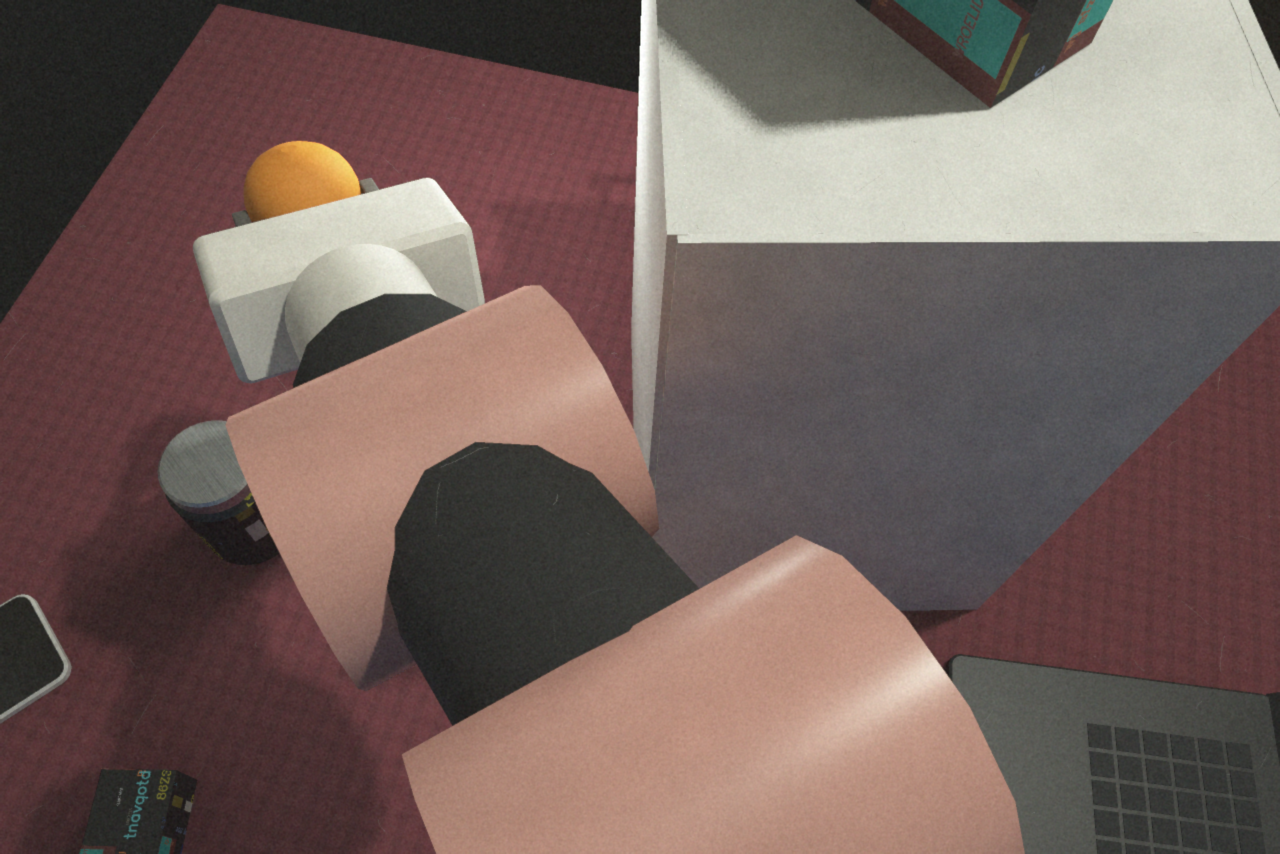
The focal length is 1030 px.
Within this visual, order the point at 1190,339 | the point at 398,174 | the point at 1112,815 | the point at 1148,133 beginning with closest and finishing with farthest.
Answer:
the point at 1148,133
the point at 1190,339
the point at 1112,815
the point at 398,174

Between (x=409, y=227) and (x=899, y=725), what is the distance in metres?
0.334

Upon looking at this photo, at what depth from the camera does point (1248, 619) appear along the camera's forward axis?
766 millimetres

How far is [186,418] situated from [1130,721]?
2.442 feet

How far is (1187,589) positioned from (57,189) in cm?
205.6

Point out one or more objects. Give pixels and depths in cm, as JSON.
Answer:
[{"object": "jar", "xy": [214, 494], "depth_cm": 67.5}]

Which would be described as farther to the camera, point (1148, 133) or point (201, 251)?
point (201, 251)

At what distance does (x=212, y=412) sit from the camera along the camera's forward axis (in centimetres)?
82.6

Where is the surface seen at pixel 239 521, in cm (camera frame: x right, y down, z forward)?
(-27.3, 6.4, 69.9)

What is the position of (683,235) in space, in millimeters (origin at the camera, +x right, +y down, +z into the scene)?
(16, -70, 375)

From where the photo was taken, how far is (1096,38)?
43.1cm

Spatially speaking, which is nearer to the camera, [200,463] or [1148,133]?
[1148,133]

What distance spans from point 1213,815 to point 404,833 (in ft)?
1.771

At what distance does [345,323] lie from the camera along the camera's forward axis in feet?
1.281

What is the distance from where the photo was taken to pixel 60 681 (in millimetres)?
716

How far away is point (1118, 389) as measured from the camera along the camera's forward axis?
0.477 m

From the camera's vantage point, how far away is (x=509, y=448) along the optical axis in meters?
0.329

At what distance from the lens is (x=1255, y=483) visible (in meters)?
0.820
